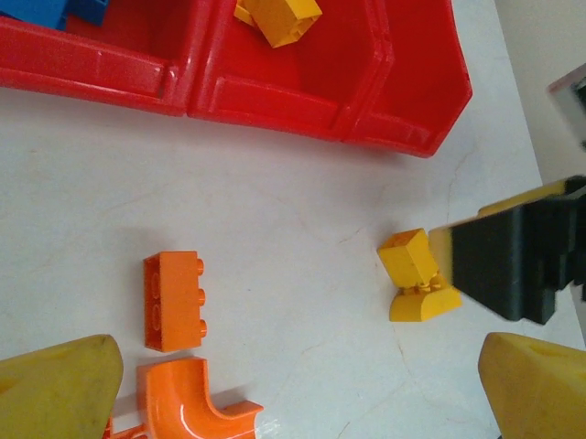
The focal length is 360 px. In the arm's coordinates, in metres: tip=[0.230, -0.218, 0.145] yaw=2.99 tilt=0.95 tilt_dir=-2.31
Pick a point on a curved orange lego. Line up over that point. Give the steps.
Curved orange lego: at (178, 411)
Where the gripper would land: (170, 342)
Offset right in the picture ≈ 0.013 m
Offset up in the picture ≈ -0.034 m
Picture right, in the arm's axes = (cos(yaw), sin(yaw)) = (cos(2.99), sin(2.99)) = (-0.989, 0.151)
Picture up, in the arm's axes = (-sin(yaw), cos(yaw)) = (-0.151, -0.989)
Move = offset right · picture right + offset up · picture up = 0.013 · (-0.989, 0.151) + (-0.034) · (-0.151, -0.989) = (-0.008, 0.036) m
New position = tip + move = (0.230, -0.218) + (-0.008, 0.036) = (0.222, -0.182) m
Distance to move = √((-0.008)² + 0.036²) = 0.037 m
Lined up to begin with (within 0.02 m)? 0.037 ≥ 0.02, so no
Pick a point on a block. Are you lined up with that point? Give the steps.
Block: at (407, 260)
Where the gripper would land: (170, 342)
Offset right in the picture ≈ 0.189 m
Offset up in the picture ≈ 0.058 m
Picture right, in the arm's axes = (cos(yaw), sin(yaw)) = (cos(2.99), sin(2.99)) = (-0.989, 0.151)
Picture up, in the arm's axes = (-sin(yaw), cos(yaw)) = (-0.151, -0.989)
Move = offset right · picture right + offset up · picture up = 0.189 · (-0.989, 0.151) + 0.058 · (-0.151, -0.989) = (-0.196, -0.029) m
New position = tip + move = (0.230, -0.218) + (-0.196, -0.029) = (0.034, -0.247) m
Distance to move = √((-0.196)² + (-0.029)²) = 0.198 m
Lined up (within 0.02 m)? 0.198 ≥ 0.02, so no
